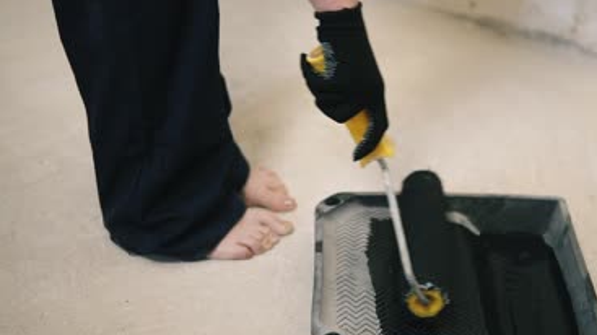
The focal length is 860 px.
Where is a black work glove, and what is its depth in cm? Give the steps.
Pixel: (348, 75)
Edges: (332, 12), (366, 155)
Size in the image = √((366 - 332)² + (155 - 12)²) = 147 px
Actual size ≈ 15.1 cm
Depth = focal length × actual size / size in the image = 860 × 15.1 / 147 = 88.3 cm
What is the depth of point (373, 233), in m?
1.047
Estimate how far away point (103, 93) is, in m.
0.921
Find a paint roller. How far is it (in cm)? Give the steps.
Pixel: (384, 150)
Edges: (319, 46), (433, 316)
Size in the image = √((433 - 319)² + (316 - 46)²) = 293 px
Actual size ≈ 31.6 cm
Depth = focal length × actual size / size in the image = 860 × 31.6 / 293 = 92.8 cm
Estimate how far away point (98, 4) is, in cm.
87.3
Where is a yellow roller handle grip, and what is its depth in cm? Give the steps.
Pixel: (357, 119)
Edges: (311, 51), (383, 156)
Size in the image = √((383 - 311)² + (156 - 51)²) = 127 px
Actual size ≈ 13.9 cm
Depth = focal length × actual size / size in the image = 860 × 13.9 / 127 = 94.1 cm
